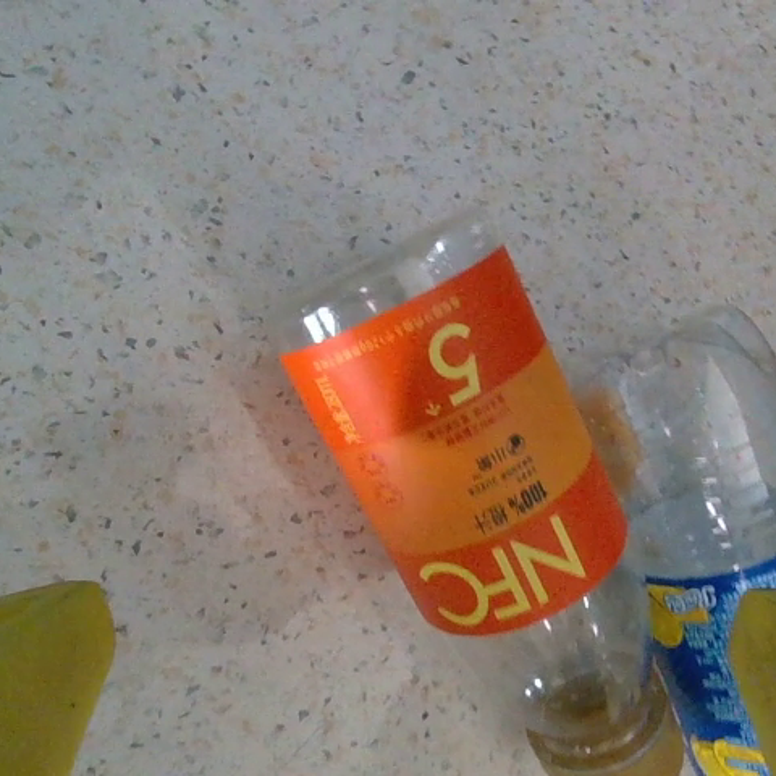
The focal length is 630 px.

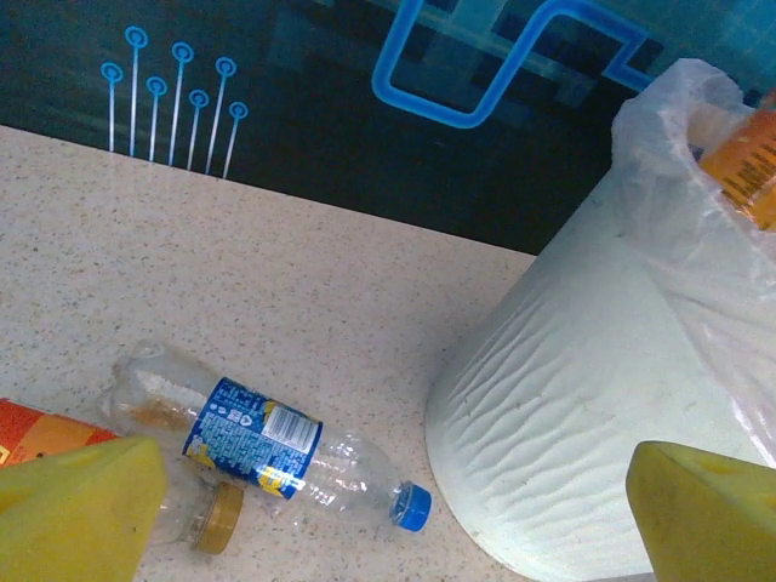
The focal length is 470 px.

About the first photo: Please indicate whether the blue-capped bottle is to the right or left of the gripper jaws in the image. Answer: right
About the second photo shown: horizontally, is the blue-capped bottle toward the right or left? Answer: left
